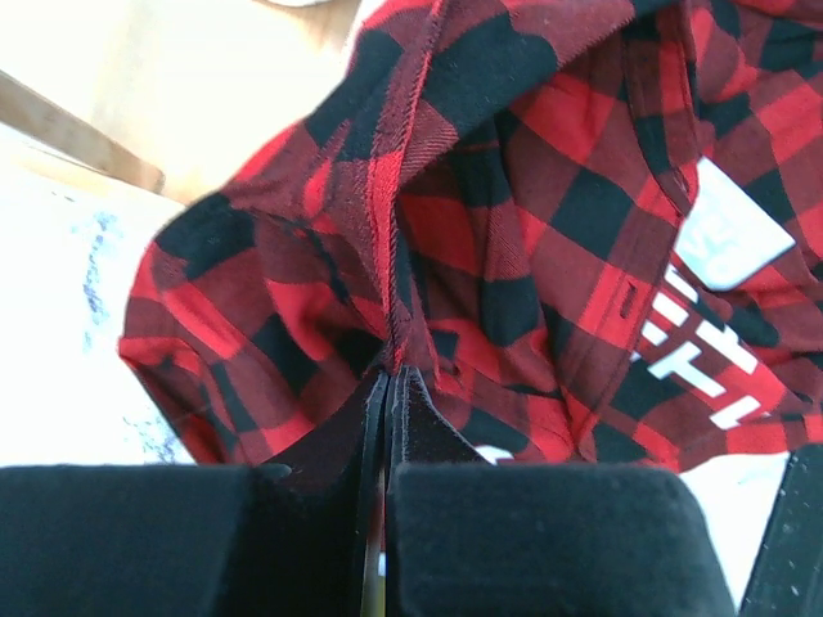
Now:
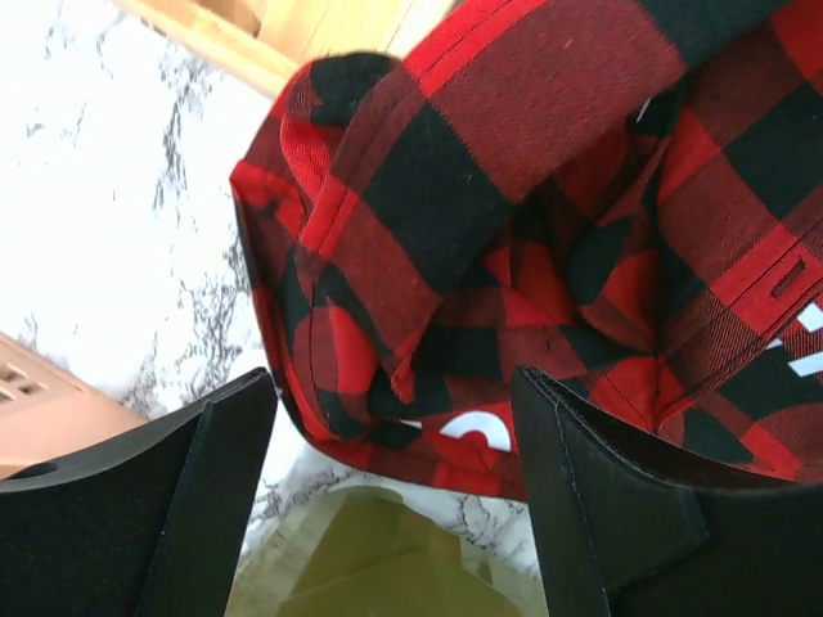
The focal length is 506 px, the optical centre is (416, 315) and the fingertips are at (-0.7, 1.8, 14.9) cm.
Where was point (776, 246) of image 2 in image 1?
[611, 280]
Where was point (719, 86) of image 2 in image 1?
[527, 183]
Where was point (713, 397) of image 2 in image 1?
[607, 410]
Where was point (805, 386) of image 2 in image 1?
[664, 386]
